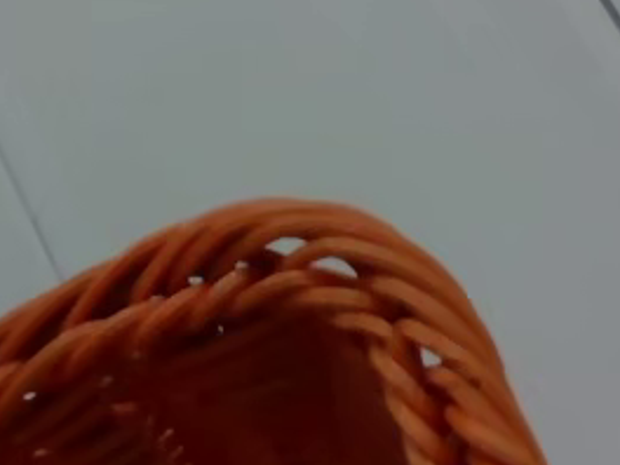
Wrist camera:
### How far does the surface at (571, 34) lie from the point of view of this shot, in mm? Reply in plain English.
The surface at (571, 34) is at a depth of 548 millimeters.

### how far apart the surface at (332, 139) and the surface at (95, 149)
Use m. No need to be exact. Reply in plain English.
The segment joining the surface at (332, 139) and the surface at (95, 149) has a length of 0.12 meters.

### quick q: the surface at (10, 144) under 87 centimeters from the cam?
yes

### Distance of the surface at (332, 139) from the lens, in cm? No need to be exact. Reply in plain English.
Seen from the camera, the surface at (332, 139) lies at a depth of 59 centimeters.

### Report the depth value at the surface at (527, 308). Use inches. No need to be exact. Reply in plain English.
The camera sees the surface at (527, 308) at a depth of 22 inches.

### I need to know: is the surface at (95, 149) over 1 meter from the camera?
no

